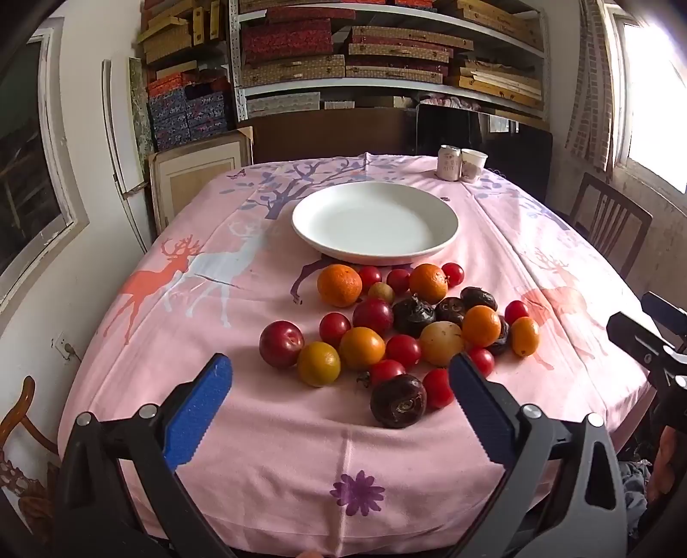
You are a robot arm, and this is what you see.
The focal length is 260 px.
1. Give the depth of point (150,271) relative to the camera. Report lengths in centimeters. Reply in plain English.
As far as I can tell, point (150,271) is 34cm from the camera.
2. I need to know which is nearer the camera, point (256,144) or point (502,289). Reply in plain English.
Of point (256,144) and point (502,289), the one in front from the camera's view is point (502,289).
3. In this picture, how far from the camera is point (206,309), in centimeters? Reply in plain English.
The z-distance from the camera to point (206,309) is 28cm.
